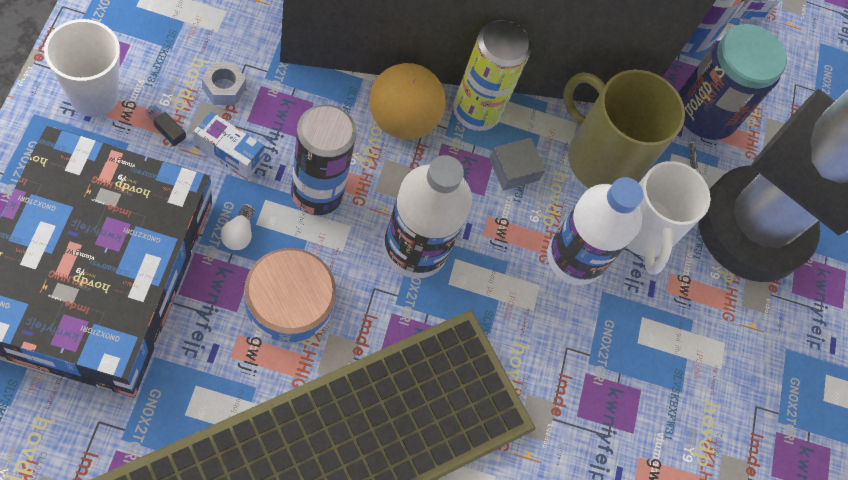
Between the mug near <634, 115> and the bottle near <427, 217>, the lens is nearest to the bottle.
A gripper closing on the can near <491, 74> needs an opening of about 0.050 meters.
The z-distance from the camera to the can near <491, 74> is 0.980 meters.
